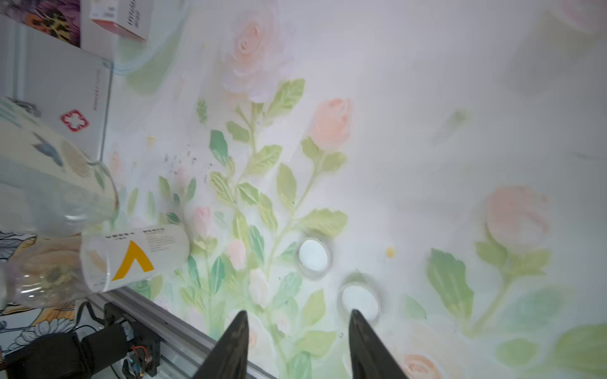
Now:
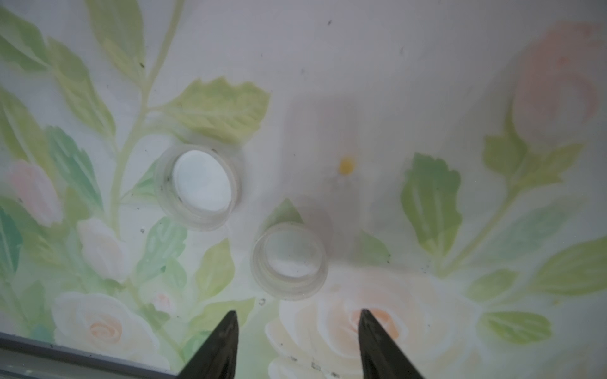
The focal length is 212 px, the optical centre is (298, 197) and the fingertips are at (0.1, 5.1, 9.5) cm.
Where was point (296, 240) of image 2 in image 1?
[362, 294]
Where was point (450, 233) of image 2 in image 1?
[468, 303]
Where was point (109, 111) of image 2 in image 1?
[276, 220]
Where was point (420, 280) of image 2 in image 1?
[453, 337]
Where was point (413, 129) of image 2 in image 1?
[427, 235]
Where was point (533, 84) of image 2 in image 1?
[497, 214]
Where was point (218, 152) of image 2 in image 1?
[322, 241]
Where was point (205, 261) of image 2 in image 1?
[309, 301]
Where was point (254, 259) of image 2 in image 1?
[337, 304]
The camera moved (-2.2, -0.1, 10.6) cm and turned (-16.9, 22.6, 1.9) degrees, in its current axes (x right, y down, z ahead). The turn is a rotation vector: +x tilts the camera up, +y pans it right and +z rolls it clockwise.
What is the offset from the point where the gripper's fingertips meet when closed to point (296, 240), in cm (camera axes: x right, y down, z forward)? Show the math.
In image 1: (362, 294)
Lens distortion: small
Corrected for the turn = (362, 294) rotated by (16.9, -22.6, -1.9) degrees = (276, 222)
Parallax in x = 276 - 296 = -20 px
Pixels from centre = 276 - 298 = -22 px
Depth = (focal length × move right - pixels from centre × move ahead) / parallax = (212 × (-2.2) - (-22) × 10.6) / (-20) = (-466.4 - (-233.2)) / (-20) = -233.2 / (-20) = 11.7 cm
Right of the camera ≈ -0.1 cm
Down from the camera ≈ 2.2 cm
From the fingertips = (right, down, depth) - fingertips = (-0.1, 2.2, 11.7) - (0.1, 5.1, 9.5) = (-0.2, -2.9, 2.2) cm
Between the fingers? no
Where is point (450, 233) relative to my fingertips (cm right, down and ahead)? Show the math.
In image 1: (468, 303)
Lens distortion: small
Corrected for the turn = (468, 303) rotated by (16.9, -22.6, -1.9) degrees = (353, 218)
Parallax in x = 353 - 450 = -97 px
Pixels from centre = 353 - 298 = 55 px
Depth = (focal length × move right - pixels from centre × move ahead) / parallax = (212 × (-2.2) - 55 × 10.6) / (-97) = (-466.4 - 583) / (-97) = -1049.4 / (-97) = 10.8 cm
Right of the camera = (x - centre x) × depth / focal length = (450 - 298) × 10.8 / 212 = 7.7 cm
Down from the camera = (y - centre y) × depth / focal length = (233 - 197) × 10.8 / 212 = 1.8 cm
From the fingertips = (right, down, depth) - fingertips = (7.7, 1.8, 10.8) - (0.1, 5.1, 9.5) = (7.6, -3.3, 1.3) cm
Between the fingers? no
